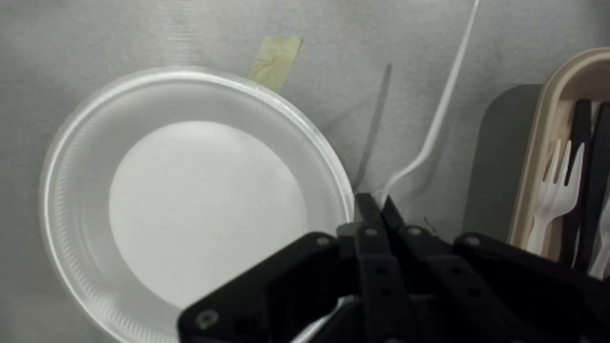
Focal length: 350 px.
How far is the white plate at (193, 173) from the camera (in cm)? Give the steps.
Real span: about 20.5 cm
Edge pixels: (57, 271), (295, 108)
Span in the image = sqrt((295 - 57)^2 + (271 - 108)^2) = 288 px
Depth = focal length * real span / span in the image = 350 * 20.5 / 288 = 24.9 cm
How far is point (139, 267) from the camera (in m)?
0.27
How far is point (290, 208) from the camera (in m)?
0.25
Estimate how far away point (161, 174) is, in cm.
25.5
